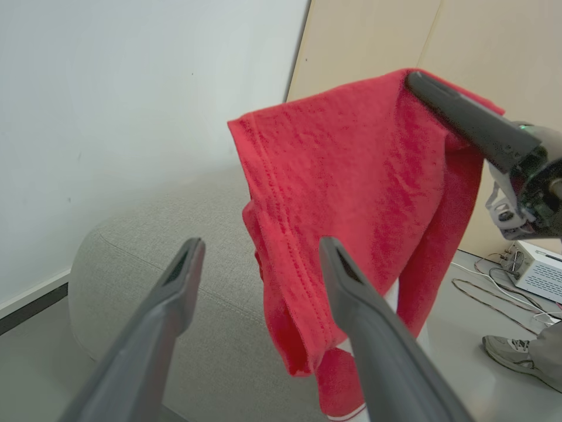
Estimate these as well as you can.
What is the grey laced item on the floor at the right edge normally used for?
Wearing on a foot
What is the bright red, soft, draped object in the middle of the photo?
It is a piece of red fabric, possibly a garment.
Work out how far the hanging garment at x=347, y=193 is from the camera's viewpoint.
The hanging garment at x=347, y=193 has a depth from the camera of 7.0 inches.
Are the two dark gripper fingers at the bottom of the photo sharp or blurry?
Blurry
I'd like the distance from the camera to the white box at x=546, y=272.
The white box at x=546, y=272 appears at a camera distance of 49.8 inches.
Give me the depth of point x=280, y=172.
The range from the camera to point x=280, y=172 is 6.7 inches.
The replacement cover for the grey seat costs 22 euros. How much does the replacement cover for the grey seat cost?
The replacement cover costs 22 euros.
